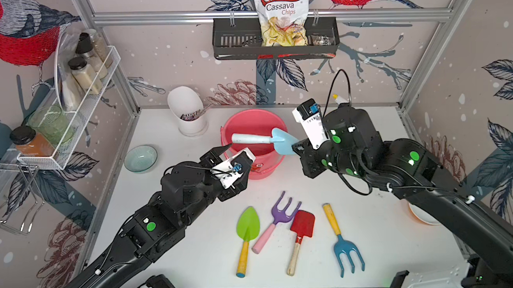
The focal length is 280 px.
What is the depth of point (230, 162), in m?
0.55
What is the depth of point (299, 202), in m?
0.94
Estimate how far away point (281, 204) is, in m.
0.95
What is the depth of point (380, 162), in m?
0.45
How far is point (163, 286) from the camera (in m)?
0.67
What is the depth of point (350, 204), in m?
0.93
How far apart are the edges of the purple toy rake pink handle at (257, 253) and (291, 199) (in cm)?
20.5
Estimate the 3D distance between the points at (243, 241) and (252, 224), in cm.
5.9
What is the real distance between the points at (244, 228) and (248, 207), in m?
0.07
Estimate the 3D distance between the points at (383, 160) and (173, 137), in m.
0.87
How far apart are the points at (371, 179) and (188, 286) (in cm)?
63.4
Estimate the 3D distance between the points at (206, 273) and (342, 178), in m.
0.51
